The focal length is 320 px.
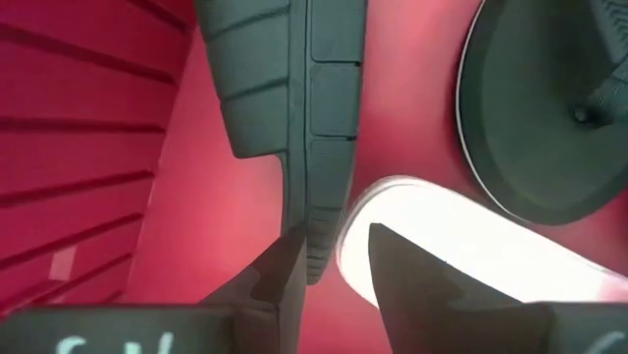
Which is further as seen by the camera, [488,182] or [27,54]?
[488,182]

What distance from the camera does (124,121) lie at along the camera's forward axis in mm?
175

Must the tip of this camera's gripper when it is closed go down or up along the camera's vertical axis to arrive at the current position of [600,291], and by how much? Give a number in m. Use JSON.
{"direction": "down", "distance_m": 0.038}

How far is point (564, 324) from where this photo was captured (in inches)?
1.42

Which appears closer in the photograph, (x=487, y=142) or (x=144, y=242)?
(x=487, y=142)

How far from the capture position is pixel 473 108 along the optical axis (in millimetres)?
166

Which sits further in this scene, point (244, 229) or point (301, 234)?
point (244, 229)

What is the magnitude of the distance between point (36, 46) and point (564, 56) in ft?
0.742

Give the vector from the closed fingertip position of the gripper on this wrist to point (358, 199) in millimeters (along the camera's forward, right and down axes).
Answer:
(83, 18, -7)

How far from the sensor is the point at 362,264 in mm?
182

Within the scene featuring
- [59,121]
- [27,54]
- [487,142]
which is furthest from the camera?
[487,142]

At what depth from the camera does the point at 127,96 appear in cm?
16.9

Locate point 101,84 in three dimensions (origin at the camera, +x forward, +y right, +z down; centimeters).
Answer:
(15.1, -10.0, -4.6)

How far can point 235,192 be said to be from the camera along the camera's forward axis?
213mm

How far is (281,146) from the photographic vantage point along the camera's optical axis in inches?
4.45

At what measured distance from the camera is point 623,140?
0.507 ft

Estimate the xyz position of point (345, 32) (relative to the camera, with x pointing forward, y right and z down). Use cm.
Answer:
(10.0, 1.1, -4.6)

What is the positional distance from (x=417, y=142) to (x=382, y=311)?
121 millimetres

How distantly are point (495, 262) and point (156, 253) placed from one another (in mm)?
220

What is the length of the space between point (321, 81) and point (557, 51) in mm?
127

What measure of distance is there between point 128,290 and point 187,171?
0.106 meters

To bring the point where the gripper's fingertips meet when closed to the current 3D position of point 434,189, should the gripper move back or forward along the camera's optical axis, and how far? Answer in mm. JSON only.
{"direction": "forward", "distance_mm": 67}

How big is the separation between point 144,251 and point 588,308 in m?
0.250

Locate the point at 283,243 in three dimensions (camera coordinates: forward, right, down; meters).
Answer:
(0.087, -0.008, 0.017)

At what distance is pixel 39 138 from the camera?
133 mm

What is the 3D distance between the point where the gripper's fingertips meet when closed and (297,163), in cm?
2.9

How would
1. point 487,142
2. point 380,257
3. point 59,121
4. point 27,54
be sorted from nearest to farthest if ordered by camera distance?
point 380,257 → point 27,54 → point 59,121 → point 487,142
